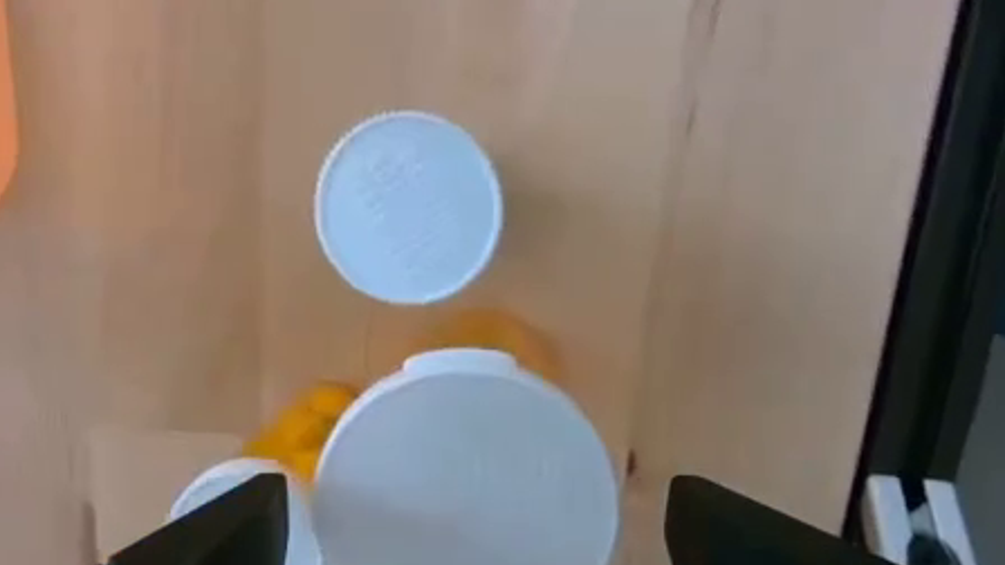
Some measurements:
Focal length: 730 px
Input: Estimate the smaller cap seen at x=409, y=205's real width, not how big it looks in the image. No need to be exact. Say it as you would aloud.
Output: twenty-six millimetres
